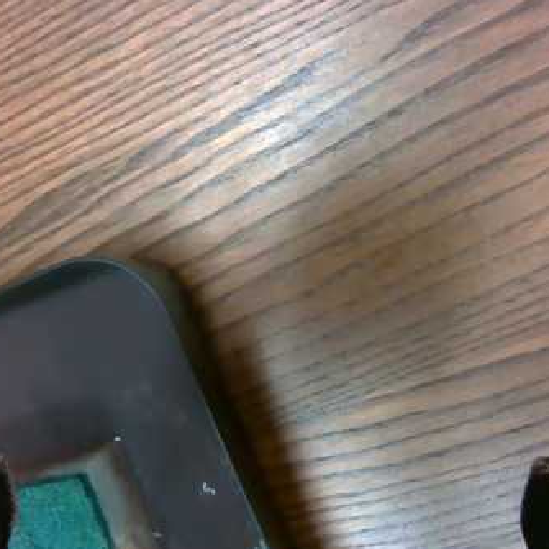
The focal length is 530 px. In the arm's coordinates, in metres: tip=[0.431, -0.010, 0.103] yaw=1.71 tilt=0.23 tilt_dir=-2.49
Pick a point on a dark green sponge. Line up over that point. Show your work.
Dark green sponge: at (61, 548)
Where the gripper would land: (299, 317)
Error right in the picture ≈ -0.086 m
Error up in the picture ≈ -0.085 m
Picture right, in the arm's axes = (cos(yaw), sin(yaw)) = (cos(1.71), sin(1.71)) = (-0.139, 0.990)
Picture up, in the arm's axes = (-sin(yaw), cos(yaw)) = (-0.990, -0.139)
Move = error right * picture right + error up * picture up = -0.086 * (-0.139, 0.990) + (-0.085) * (-0.990, -0.139) = (0.096, -0.073) m
Goal = tip + move = (0.431, -0.010) + (0.096, -0.073) = (0.527, -0.083) m
Distance to move = sqrt(0.096^2 + (-0.073)^2) = 0.121 m
Lined up to begin with (within 0.02 m)? 0.121 >= 0.02, so no
